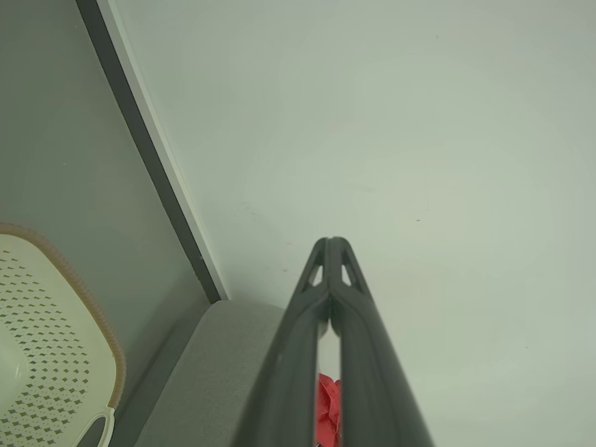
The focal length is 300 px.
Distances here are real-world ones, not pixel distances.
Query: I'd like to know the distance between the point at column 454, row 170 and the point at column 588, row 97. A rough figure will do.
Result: 0.26 m
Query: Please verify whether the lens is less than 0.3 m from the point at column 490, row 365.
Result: no
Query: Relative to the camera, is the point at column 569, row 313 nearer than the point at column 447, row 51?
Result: no
